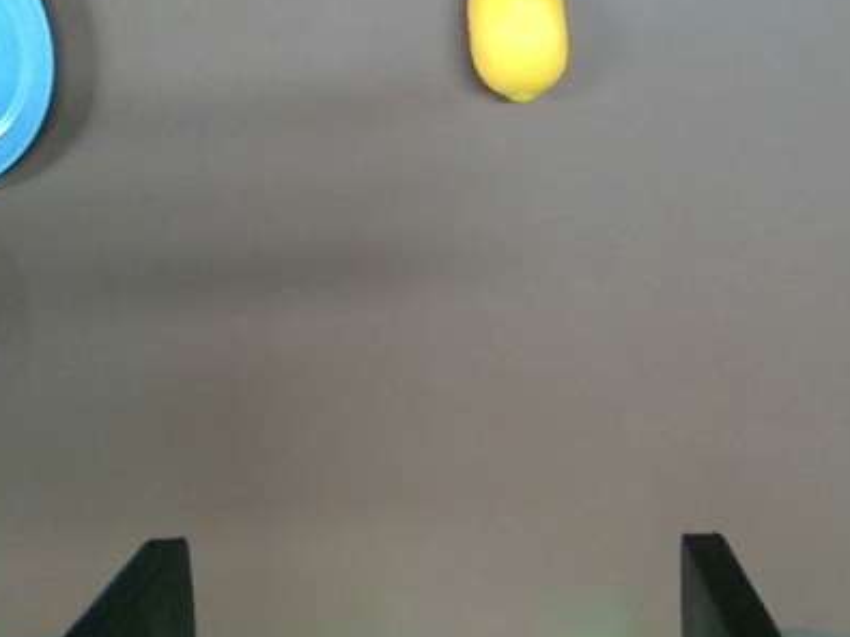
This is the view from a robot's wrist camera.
How far must I translate sideways so my jaws align with the lemon (m)? Digits only. Count right as positive.
Answer:
+0.029
Tell me how much farther the gripper must advance to line up with the lemon. Use m. Digits only.
Answer:
0.342
Determine the vertical component, in the gripper camera image, of the lemon's offset from the gripper's pointing line. Use m. Digits only. Use signs: + is up.
Answer:
+0.142
